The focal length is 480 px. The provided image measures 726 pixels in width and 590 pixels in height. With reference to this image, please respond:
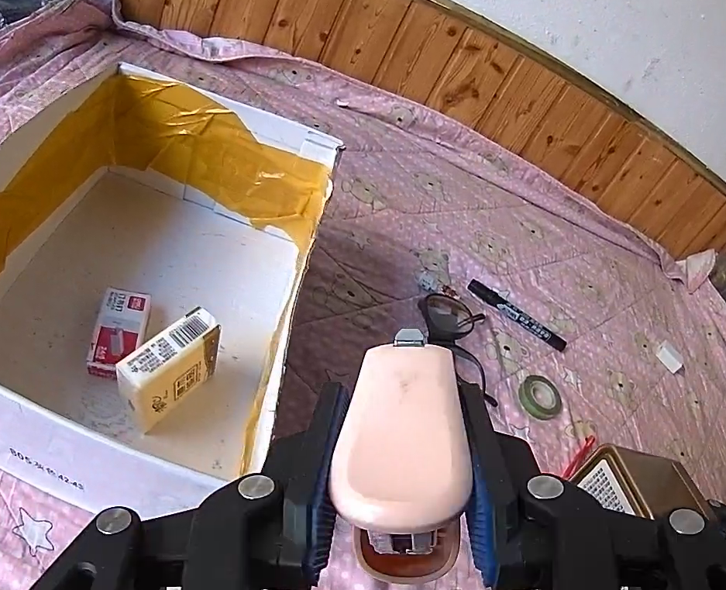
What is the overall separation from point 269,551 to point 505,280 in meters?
0.513

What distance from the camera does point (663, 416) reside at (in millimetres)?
501

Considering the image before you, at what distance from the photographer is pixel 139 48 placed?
1.902 ft

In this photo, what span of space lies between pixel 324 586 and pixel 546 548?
0.239 m

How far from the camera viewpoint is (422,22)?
0.605 metres

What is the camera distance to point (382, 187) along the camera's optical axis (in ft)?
1.943

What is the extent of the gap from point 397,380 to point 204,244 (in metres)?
0.341

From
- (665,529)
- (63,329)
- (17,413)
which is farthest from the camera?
(63,329)

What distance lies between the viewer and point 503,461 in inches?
3.37

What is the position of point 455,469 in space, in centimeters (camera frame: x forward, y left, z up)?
(8.4, -1.7, -3.3)

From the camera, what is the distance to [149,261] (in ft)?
1.216

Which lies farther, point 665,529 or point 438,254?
point 438,254

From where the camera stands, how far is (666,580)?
5.4 cm

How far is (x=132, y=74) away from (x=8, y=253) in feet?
0.596

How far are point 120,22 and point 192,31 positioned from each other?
11.9 cm

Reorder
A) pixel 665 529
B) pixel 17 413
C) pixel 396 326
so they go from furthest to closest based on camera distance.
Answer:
pixel 396 326 → pixel 17 413 → pixel 665 529

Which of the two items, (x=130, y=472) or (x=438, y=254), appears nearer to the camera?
(x=130, y=472)

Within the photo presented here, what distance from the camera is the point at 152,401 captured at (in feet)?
0.860

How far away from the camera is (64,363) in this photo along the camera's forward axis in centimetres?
28.1

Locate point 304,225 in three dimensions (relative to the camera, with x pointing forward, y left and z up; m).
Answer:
(0.434, 0.055, 0.064)

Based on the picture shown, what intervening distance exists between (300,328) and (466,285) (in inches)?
8.48

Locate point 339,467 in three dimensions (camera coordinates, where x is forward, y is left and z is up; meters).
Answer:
(0.087, 0.005, -0.033)

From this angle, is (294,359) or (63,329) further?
(294,359)
